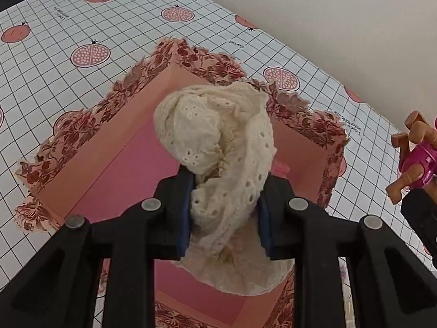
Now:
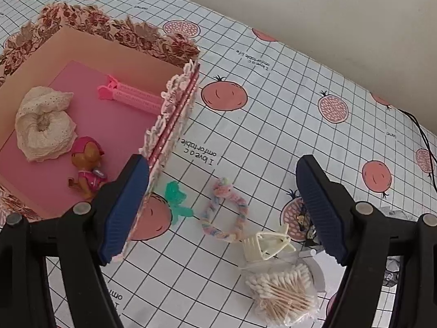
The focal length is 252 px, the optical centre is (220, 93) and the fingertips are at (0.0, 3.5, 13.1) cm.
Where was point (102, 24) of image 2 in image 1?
[233, 77]
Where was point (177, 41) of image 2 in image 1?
[324, 119]
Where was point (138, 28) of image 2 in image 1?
[282, 96]
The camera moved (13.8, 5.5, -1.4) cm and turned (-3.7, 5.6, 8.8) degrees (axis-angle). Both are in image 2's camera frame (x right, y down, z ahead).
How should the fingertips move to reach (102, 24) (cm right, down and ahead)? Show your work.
Same point in image 1: (233, 77)
Lens distortion: too large to triangulate
Depth ≈ 29.6 cm
Right of the camera ≈ -15.6 cm
Down from the camera ≈ -9.2 cm
Offset = (right, down, depth) − fingertips = (-15.6, -9.2, 29.6) − (0.0, 3.5, 13.1) = (-15.6, -12.7, 16.5) cm
Between the fingers? no
